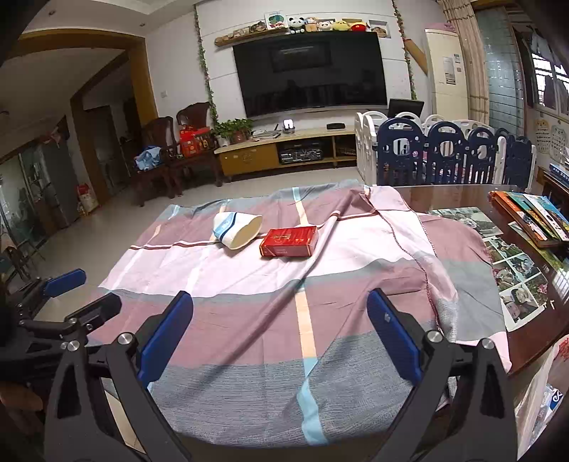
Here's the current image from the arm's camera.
* **the red cigarette box max extent:** 9 cm
* **the red cigarette box at (289, 242) / the striped cloth at (302, 302) distance:** 11 cm
